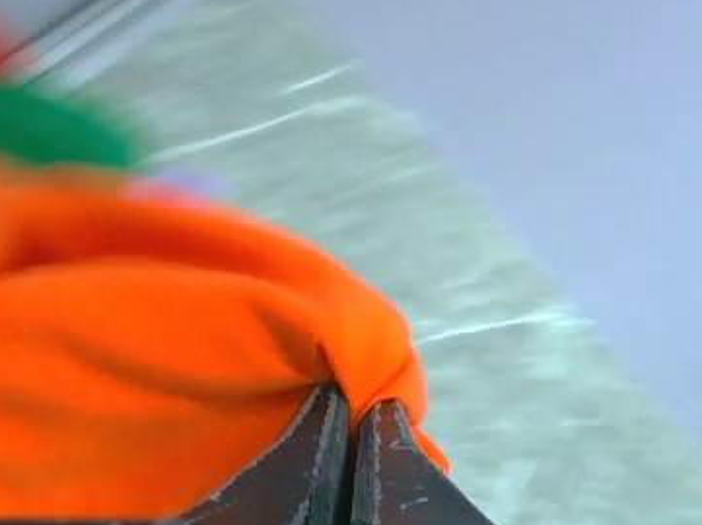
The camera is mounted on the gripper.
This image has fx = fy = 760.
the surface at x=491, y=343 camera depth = 67 centimeters.
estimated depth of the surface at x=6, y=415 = 18 centimeters.
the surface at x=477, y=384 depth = 65 centimeters.
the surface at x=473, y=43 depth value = 62 centimeters.
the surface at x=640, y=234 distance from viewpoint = 64 centimeters.
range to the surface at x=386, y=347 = 15 centimeters.
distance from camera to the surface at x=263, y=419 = 16 centimeters.
